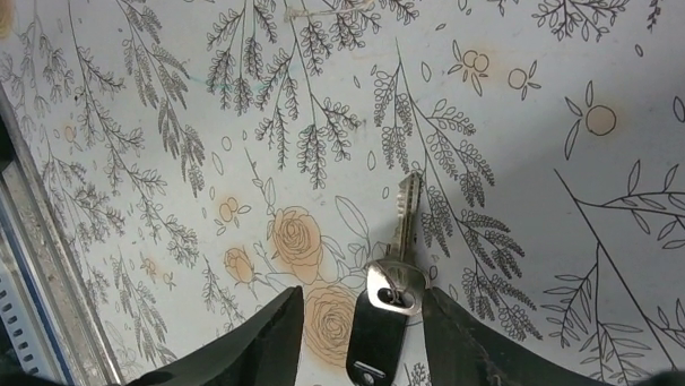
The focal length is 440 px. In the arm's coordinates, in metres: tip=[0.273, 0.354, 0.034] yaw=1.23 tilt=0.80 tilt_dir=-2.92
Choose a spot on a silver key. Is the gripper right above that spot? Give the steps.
Silver key: at (398, 283)
Going straight down, the gripper lands at: (394, 277)
Offset right in the image ≈ 0.002 m
Offset up in the image ≈ -0.002 m
Image right, in the arm's axes = (cos(yaw), sin(yaw)) = (cos(1.23), sin(1.23)) = (0.334, 0.942)
Image up, in the arm's axes = (-sin(yaw), cos(yaw)) = (-0.942, 0.334)
Move = offset right × image right + offset up × image up = 0.002 × (0.334, 0.942) + (-0.002) × (-0.942, 0.334) = (0.003, 0.001) m
Target = tip + move = (0.273, 0.354) + (0.003, 0.001) = (0.276, 0.355) m
Distance to move = √(0.003² + 0.001²) = 0.003 m
Lined up (within 0.02 m)? 0.003 < 0.02, so yes
